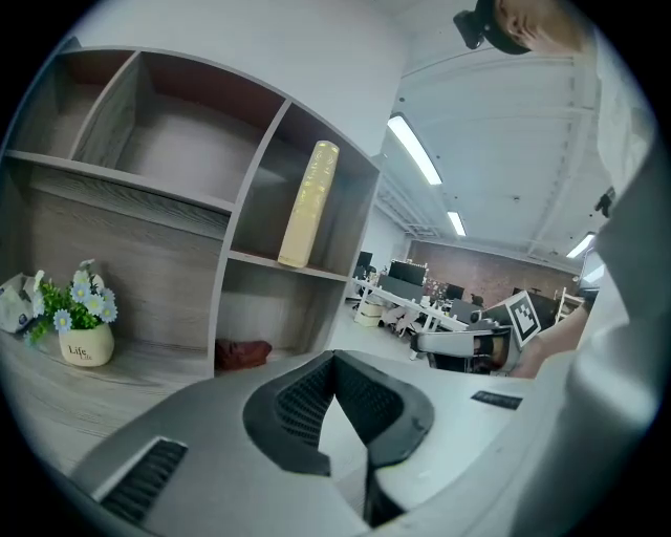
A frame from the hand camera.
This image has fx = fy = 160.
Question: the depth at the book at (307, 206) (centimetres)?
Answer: Roughly 24.1 cm.

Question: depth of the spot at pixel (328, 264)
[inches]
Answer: The camera is 16.7 in from the spot at pixel (328, 264).

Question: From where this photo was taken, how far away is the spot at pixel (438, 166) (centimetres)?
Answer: 199.0 cm, roughly.

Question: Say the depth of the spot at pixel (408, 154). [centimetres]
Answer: The depth is 202.0 cm.

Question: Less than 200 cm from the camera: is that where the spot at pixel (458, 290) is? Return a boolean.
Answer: false

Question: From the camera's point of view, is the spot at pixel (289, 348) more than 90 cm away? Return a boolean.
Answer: false

